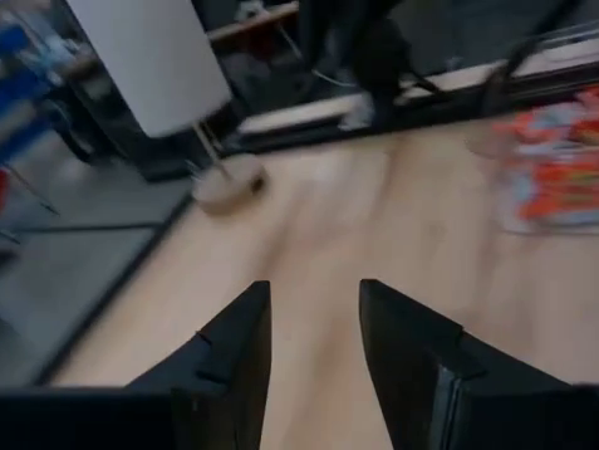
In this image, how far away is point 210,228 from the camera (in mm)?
691

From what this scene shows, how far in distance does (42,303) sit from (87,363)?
234.9 cm

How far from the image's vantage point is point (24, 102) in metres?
3.567

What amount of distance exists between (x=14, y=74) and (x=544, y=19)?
426.3 centimetres

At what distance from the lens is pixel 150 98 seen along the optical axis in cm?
59.6

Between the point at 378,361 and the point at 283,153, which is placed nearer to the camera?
the point at 378,361

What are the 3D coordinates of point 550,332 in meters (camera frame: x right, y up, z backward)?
(0.208, -0.089, -0.347)

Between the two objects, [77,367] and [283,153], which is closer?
[77,367]

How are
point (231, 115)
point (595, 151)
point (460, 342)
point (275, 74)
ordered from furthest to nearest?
1. point (275, 74)
2. point (231, 115)
3. point (595, 151)
4. point (460, 342)

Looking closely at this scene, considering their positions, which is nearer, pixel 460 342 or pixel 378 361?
pixel 460 342

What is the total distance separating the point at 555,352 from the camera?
1.093ft

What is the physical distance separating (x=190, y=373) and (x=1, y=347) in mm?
2865

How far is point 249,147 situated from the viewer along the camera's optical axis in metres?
0.843

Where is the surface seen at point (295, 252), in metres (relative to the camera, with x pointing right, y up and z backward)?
(-0.006, -0.037, -0.556)

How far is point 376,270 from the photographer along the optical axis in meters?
0.474

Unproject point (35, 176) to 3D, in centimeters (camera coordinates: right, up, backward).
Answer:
(-258.5, 47.4, -381.0)

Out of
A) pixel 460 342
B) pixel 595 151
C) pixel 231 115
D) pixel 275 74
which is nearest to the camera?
pixel 460 342

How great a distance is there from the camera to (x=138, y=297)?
24.26 inches

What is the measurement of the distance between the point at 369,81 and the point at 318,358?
17.12 inches

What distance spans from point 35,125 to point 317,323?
13.724ft

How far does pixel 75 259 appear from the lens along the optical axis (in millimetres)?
2738

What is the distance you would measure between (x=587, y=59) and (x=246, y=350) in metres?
0.734

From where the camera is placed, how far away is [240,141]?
88.4 centimetres
